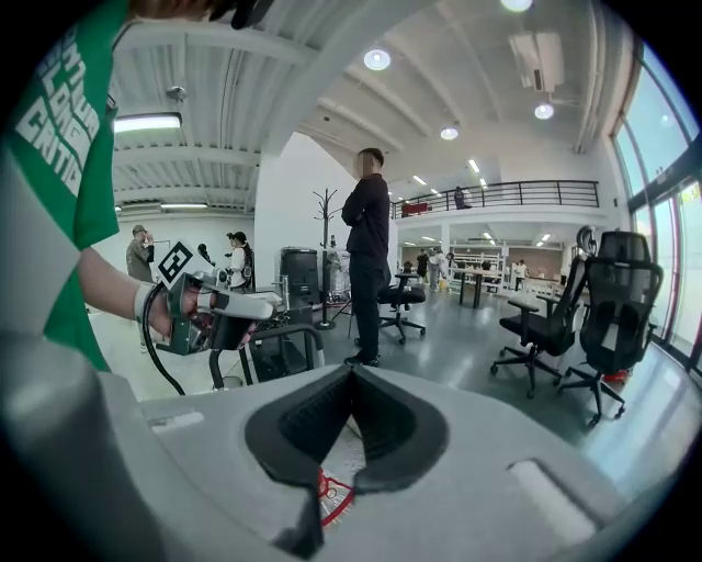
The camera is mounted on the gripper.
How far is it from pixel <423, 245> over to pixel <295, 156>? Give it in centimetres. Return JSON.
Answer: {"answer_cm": 545}
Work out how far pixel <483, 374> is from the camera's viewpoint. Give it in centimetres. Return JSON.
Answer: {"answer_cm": 106}
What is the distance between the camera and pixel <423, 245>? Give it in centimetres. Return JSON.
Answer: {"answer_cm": 623}
